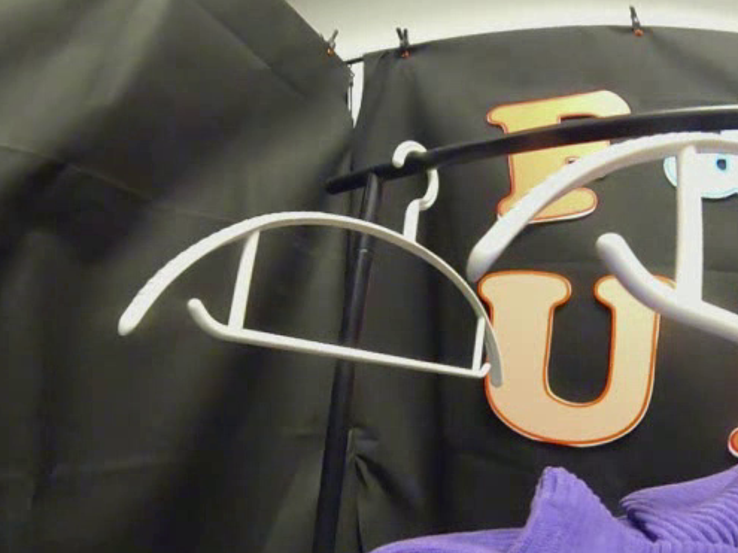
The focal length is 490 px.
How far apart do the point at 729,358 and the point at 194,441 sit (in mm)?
770

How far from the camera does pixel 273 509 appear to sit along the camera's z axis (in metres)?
0.685

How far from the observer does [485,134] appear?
870 millimetres

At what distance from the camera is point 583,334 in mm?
680

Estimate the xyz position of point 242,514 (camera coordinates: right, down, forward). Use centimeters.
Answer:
(-19.9, 40.2, 62.0)

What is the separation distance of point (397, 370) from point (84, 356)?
54.6 cm

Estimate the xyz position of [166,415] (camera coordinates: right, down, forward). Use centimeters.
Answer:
(-26.1, 19.1, 54.3)

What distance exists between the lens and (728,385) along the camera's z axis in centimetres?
52.3

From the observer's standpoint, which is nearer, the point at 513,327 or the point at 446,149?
the point at 446,149

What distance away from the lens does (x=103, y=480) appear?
1.433 feet

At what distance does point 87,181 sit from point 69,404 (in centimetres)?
28.3

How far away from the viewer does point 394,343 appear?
0.880 metres

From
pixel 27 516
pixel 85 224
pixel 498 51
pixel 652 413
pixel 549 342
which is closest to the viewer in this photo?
pixel 27 516

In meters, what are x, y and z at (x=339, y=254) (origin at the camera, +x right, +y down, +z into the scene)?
(-0.059, -0.051, 0.940)

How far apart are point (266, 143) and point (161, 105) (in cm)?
24.5

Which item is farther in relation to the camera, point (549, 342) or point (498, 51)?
point (498, 51)

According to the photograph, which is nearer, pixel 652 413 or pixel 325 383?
pixel 652 413

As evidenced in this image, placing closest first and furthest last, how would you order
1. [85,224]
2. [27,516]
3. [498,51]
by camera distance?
[27,516]
[85,224]
[498,51]

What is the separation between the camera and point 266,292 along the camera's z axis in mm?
740

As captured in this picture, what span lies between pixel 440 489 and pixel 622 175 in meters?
0.700

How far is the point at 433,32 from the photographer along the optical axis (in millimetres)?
1081

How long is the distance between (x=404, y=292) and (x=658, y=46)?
31.64 inches

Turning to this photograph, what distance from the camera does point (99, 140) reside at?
486mm
